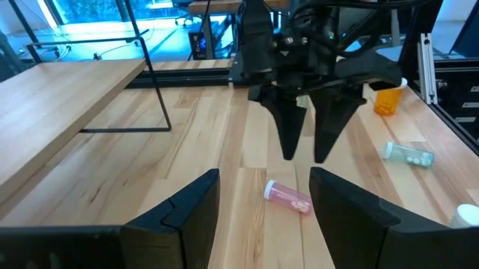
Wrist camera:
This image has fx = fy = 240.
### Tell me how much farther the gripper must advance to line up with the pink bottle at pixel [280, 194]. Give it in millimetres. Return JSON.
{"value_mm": 179}

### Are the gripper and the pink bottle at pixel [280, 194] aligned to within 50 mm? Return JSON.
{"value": false}

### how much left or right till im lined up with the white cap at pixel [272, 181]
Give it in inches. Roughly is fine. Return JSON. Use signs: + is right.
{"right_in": 1}

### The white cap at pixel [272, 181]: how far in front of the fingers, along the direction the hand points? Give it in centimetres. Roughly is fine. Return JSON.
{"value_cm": 19}

